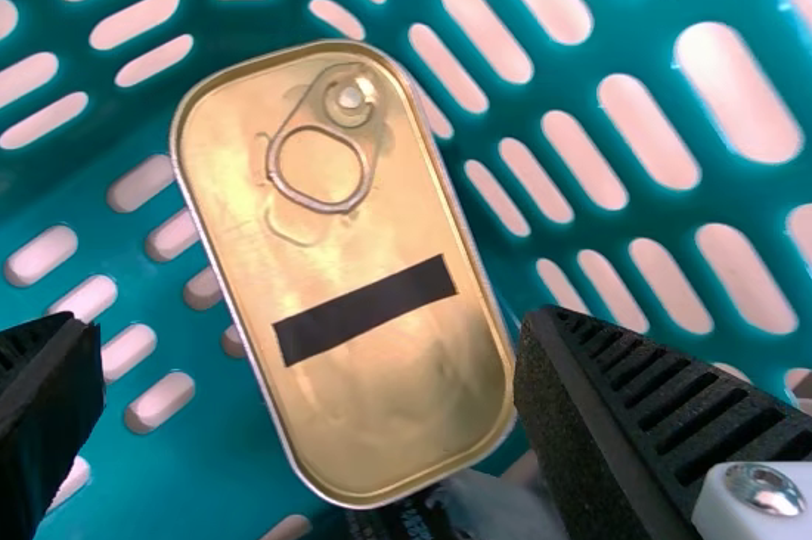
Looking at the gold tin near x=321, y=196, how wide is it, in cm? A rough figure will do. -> 6 cm
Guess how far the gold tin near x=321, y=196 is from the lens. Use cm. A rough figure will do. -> Roughly 13 cm from the viewpoint.
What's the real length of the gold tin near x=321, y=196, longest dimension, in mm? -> Probably 102 mm.
